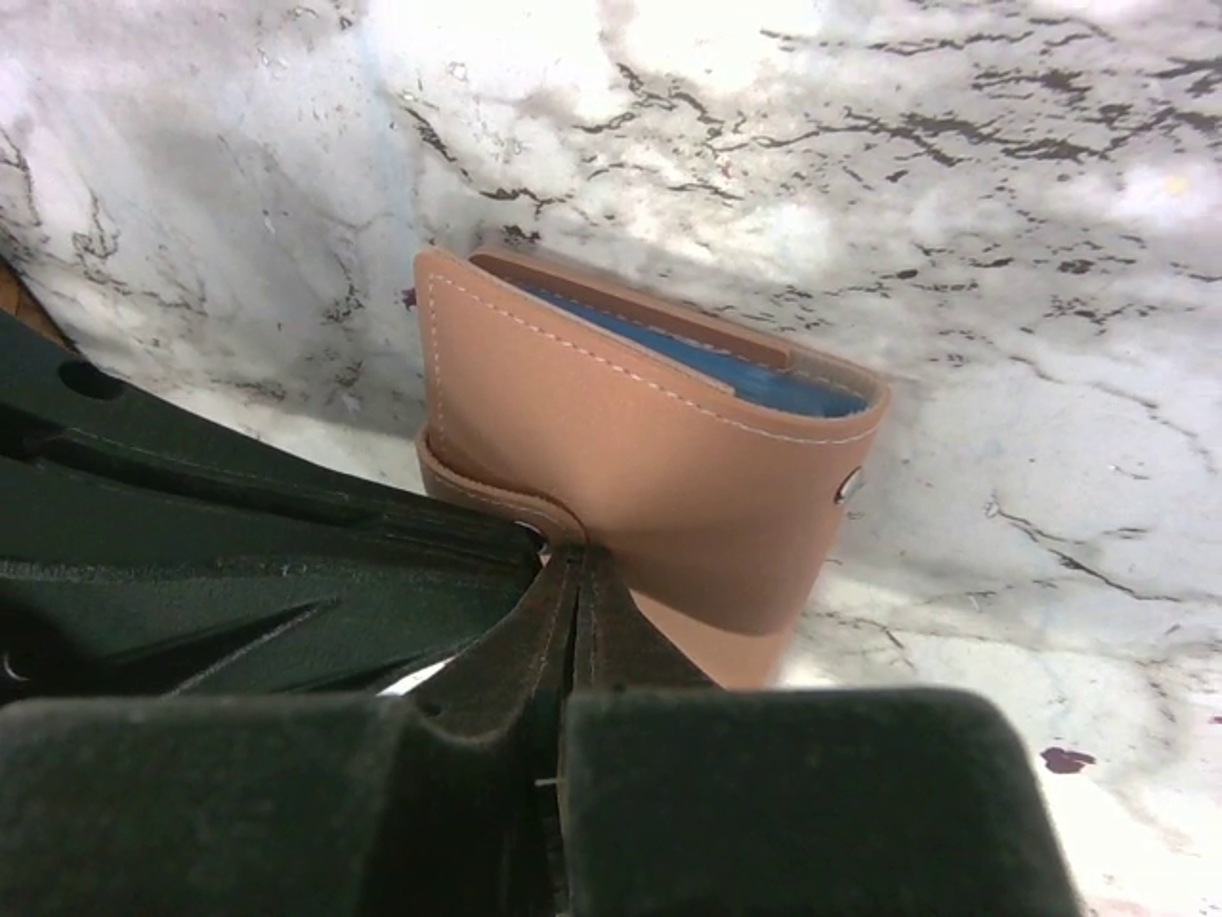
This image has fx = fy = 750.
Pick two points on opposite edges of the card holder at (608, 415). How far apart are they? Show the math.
Real size ≈ 7.8 cm
Edge pixels: (425, 389), (832, 540)
Apparent size = √((832 − 425)² + (540 − 389)²) = 434 px
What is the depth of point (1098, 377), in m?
0.096
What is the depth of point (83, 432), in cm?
11.1
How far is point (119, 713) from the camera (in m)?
0.033
